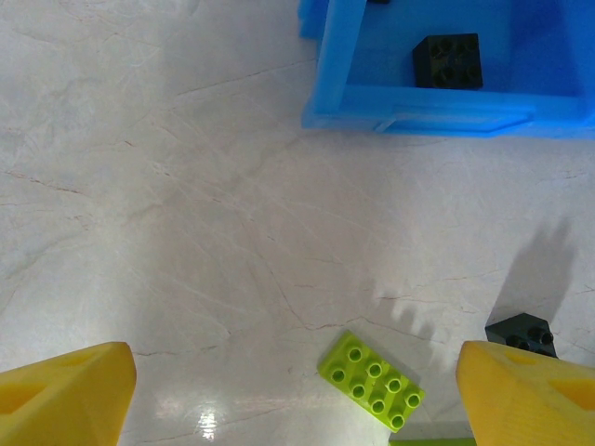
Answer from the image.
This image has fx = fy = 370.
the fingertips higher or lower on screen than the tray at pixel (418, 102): lower
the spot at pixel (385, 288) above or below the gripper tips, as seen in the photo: above
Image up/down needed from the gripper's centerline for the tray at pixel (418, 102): up
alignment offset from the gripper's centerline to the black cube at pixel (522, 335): 14 cm right, 9 cm down
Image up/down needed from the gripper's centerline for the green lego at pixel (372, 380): down
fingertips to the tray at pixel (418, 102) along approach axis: 11 cm
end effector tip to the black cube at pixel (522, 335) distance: 20 cm
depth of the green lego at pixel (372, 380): 22 cm
